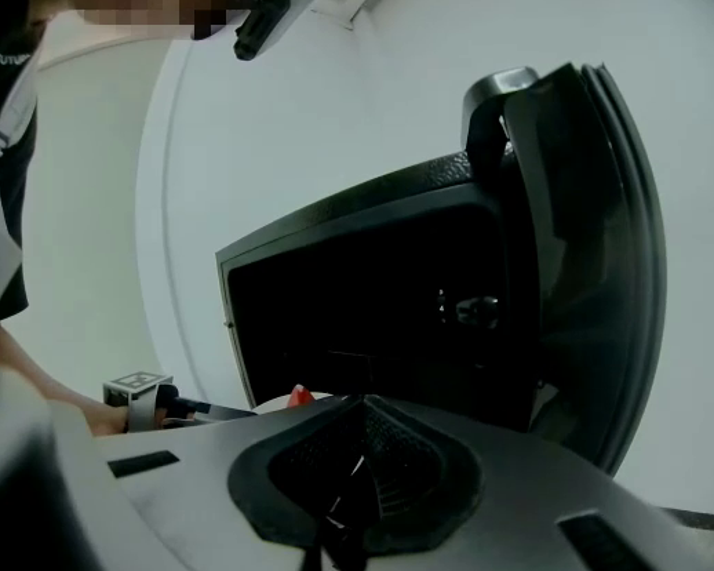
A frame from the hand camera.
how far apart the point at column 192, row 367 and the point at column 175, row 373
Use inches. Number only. 2.2
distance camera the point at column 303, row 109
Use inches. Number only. 19.9
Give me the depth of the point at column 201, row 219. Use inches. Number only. 18.7
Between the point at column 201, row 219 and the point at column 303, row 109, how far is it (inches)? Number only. 16.7
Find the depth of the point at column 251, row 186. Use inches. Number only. 20.2
